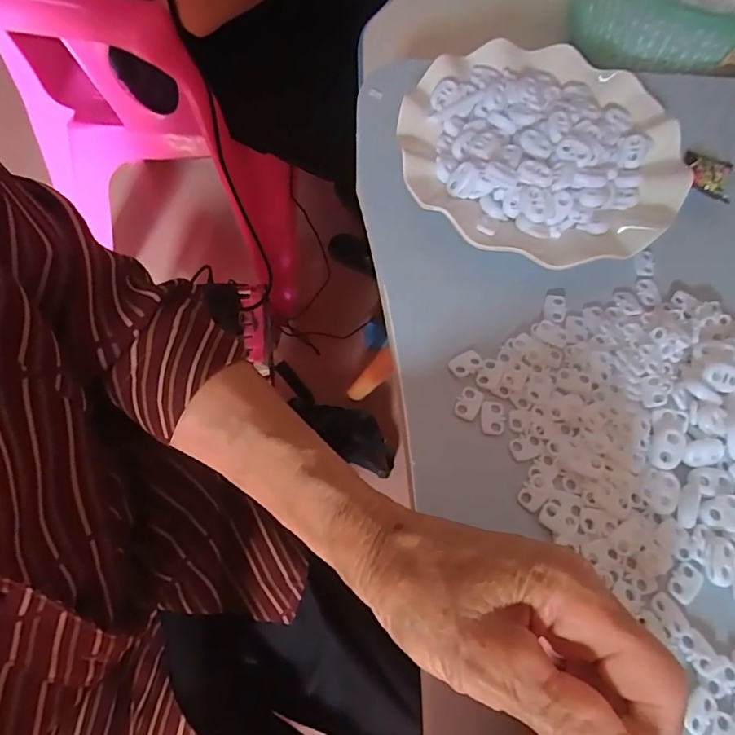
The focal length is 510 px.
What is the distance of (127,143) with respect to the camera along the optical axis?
2.657ft

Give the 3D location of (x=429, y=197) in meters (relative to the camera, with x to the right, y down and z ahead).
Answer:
(0.037, -0.100, 0.301)

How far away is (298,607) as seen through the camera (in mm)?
384

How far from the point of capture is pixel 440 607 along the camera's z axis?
0.17 meters

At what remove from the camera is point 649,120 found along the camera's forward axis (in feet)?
1.08

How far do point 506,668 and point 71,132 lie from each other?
0.99 metres

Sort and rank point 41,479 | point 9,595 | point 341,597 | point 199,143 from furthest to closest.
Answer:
point 199,143 → point 341,597 → point 41,479 → point 9,595

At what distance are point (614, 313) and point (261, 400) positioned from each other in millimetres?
208

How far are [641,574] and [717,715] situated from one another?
0.06 metres

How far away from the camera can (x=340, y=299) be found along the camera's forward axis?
1.10 meters

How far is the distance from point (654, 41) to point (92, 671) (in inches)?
23.81

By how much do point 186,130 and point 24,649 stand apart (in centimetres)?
70.6

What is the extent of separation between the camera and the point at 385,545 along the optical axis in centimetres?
19.4

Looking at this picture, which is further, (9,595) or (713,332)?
(713,332)

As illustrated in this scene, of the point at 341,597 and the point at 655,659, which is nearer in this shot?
the point at 655,659

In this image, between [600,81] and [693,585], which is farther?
[600,81]

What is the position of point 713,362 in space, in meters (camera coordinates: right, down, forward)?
(0.182, -0.003, 0.268)

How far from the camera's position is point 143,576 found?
34.1cm

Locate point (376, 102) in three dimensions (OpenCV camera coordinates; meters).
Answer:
(0.007, -0.192, 0.368)

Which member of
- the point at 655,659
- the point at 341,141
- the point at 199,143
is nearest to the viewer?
the point at 655,659

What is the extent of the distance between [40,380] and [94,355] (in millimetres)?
33

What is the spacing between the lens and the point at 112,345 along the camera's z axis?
26.4 centimetres

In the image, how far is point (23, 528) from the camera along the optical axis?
23.9 centimetres
